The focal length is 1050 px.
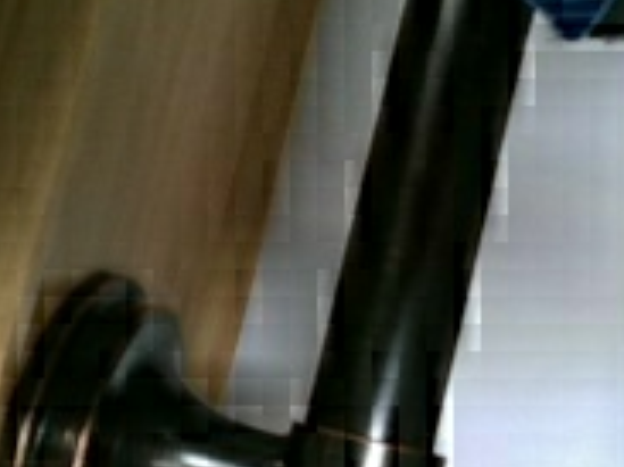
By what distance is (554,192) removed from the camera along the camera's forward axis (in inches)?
9.74

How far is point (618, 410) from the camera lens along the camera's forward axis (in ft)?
0.776

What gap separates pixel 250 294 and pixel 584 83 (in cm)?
9.4

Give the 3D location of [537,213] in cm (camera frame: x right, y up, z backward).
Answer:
(5.3, 0.5, -24.7)

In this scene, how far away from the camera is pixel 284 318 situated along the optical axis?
0.247 m

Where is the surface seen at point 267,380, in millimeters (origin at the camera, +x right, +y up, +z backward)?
(-10, -34, -245)

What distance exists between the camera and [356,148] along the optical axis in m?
0.252

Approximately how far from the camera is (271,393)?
0.244m

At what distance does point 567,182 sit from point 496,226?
20 millimetres

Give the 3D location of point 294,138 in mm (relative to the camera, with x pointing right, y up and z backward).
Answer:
(-4, 23, -255)

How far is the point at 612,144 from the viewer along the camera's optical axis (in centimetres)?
24.8

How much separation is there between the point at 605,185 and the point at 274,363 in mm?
88

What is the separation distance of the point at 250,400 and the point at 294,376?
12 millimetres

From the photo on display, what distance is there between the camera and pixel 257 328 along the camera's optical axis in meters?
0.247

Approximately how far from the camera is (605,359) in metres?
0.239

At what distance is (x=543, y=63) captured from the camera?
0.253 metres

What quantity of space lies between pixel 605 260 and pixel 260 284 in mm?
81
